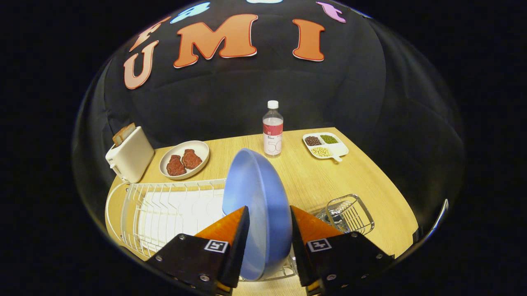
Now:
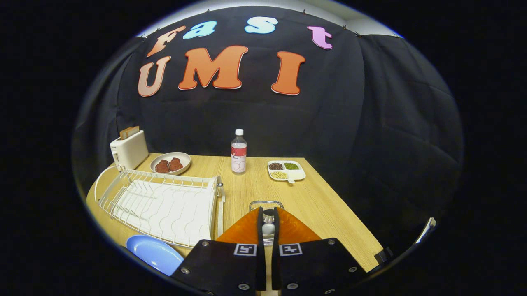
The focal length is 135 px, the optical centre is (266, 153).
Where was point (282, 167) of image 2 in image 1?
[320, 142]
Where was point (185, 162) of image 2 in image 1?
[202, 152]
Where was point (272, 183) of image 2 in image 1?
[316, 162]
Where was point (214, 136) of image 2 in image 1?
[231, 113]
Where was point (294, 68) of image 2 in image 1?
[314, 35]
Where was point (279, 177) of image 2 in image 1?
[323, 154]
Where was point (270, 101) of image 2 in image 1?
[293, 67]
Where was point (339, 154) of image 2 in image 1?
[366, 124]
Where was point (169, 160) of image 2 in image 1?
[181, 154]
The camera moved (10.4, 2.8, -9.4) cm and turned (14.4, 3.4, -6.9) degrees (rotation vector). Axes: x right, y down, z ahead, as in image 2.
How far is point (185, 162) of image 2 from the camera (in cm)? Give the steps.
In image 1: (202, 152)
Lens distortion: too large to triangulate
Depth ≈ 51.4 cm
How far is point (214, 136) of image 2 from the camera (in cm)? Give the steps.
In image 1: (231, 113)
Lens distortion: too large to triangulate
Depth ≈ 67.5 cm
